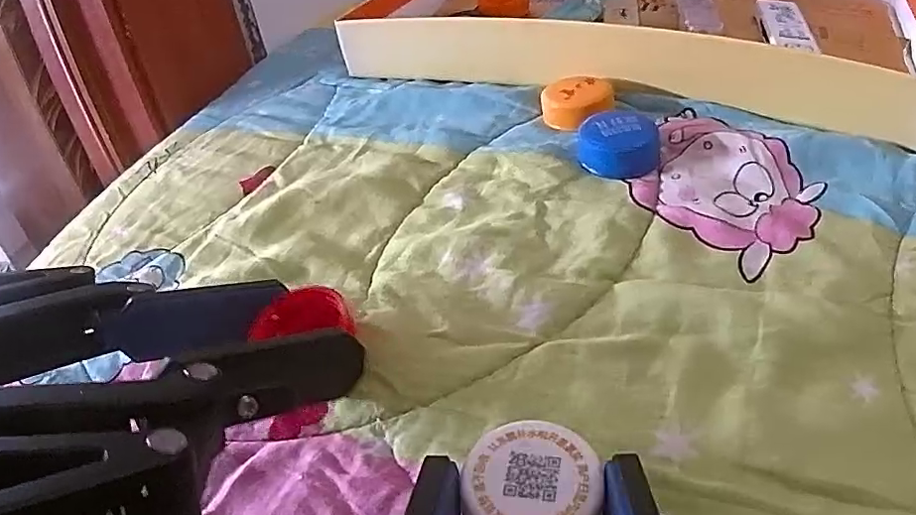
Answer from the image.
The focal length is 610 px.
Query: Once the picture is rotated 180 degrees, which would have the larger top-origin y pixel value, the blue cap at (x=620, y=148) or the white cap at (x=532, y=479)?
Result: The blue cap.
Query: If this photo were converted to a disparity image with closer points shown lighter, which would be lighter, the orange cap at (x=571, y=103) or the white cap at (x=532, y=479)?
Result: The white cap.
